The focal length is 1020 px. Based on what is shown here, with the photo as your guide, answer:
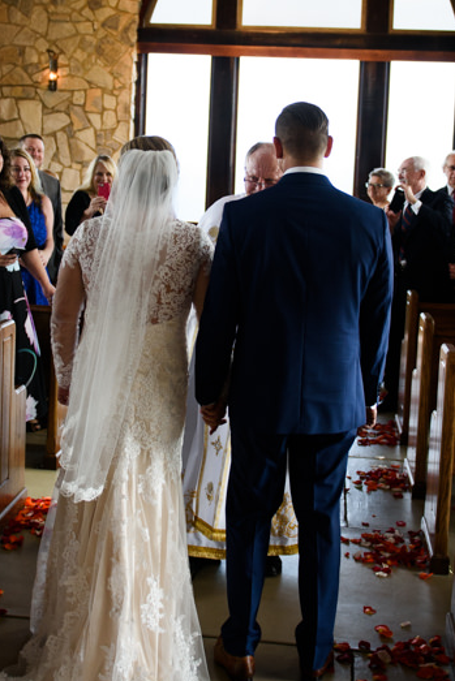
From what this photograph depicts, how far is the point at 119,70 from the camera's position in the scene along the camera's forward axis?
998cm

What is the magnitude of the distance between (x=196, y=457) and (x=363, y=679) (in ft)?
3.19

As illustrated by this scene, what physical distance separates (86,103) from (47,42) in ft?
2.41

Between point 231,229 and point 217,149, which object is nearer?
point 231,229

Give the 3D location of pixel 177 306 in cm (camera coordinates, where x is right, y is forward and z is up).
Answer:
(-13, 271, 9)

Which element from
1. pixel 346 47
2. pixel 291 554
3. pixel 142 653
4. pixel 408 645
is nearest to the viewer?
pixel 142 653

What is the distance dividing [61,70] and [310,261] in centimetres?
791

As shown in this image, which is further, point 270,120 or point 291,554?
point 270,120

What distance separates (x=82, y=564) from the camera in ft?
8.94

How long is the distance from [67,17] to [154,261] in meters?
8.02

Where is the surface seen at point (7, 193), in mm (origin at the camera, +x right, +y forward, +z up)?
(-1041, 4763, 696)

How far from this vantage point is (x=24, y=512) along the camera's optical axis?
169 inches

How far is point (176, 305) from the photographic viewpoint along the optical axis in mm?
2706

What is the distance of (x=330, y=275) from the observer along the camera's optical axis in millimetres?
2771

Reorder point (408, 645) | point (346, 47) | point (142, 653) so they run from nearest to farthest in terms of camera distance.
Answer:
point (142, 653), point (408, 645), point (346, 47)

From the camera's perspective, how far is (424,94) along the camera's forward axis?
10214 mm

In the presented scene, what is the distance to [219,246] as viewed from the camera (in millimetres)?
2756

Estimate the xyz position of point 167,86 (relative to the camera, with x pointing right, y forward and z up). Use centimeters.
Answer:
(-62, 1045, 265)

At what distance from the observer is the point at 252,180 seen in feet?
14.2

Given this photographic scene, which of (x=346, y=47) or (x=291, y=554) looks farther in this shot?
(x=346, y=47)

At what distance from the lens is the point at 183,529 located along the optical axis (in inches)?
109

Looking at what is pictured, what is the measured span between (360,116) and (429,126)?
70 cm

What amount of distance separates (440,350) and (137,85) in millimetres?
6819
